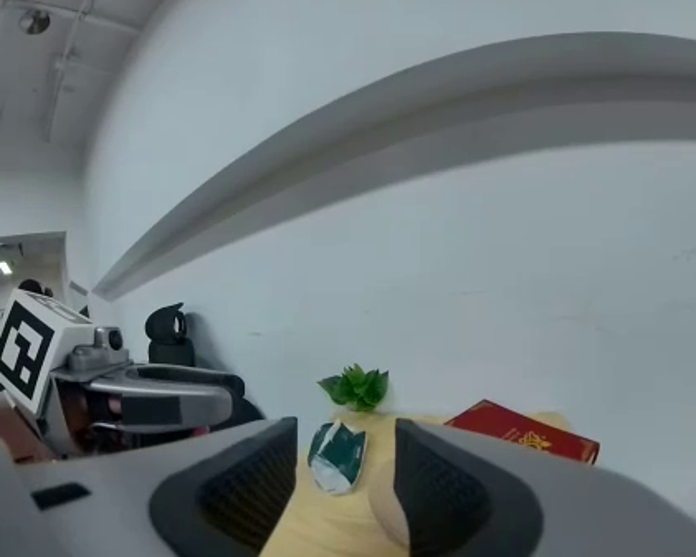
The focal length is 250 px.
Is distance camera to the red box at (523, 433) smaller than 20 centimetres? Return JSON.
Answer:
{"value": false}
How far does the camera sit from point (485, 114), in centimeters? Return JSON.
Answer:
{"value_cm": 47.1}
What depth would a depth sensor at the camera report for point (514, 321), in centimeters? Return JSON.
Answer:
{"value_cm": 48.7}
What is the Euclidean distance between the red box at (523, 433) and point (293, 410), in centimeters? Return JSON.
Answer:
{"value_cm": 72.6}
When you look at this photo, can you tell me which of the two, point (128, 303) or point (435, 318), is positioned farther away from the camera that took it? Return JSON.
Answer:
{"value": "point (128, 303)"}
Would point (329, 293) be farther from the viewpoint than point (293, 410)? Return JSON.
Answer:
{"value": false}
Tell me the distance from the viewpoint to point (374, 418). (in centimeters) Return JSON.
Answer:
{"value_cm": 62.7}
